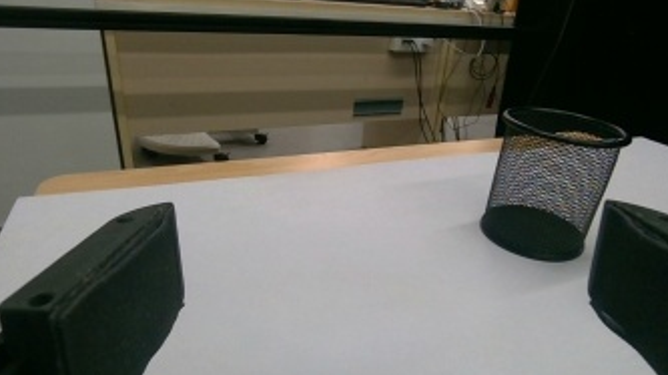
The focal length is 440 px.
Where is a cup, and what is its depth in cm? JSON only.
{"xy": [560, 151], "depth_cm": 29.6}
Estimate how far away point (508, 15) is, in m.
1.652
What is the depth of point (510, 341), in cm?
25.1
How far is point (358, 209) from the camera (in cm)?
39.0
